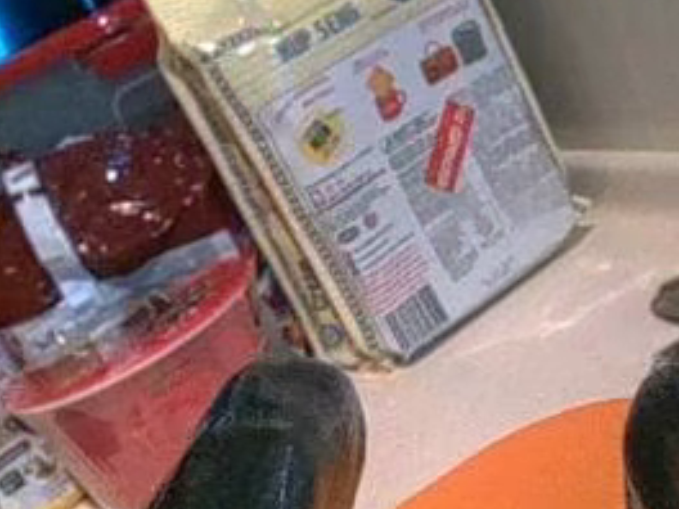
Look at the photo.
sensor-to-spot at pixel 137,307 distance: 52.2 cm
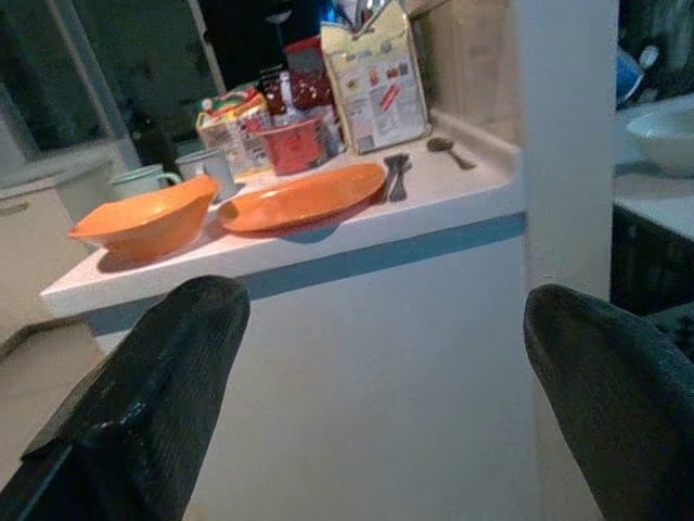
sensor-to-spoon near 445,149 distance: 67.4 cm
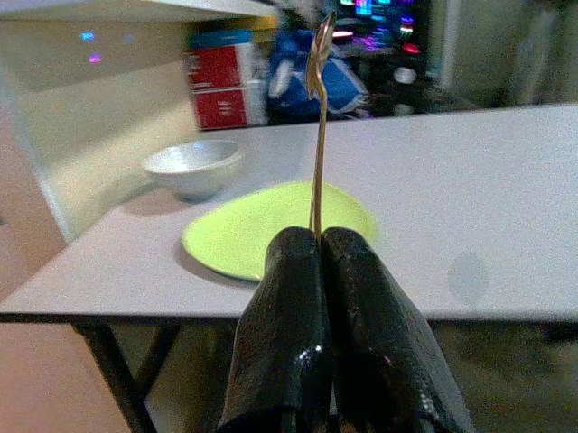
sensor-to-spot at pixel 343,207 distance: 45.2 cm
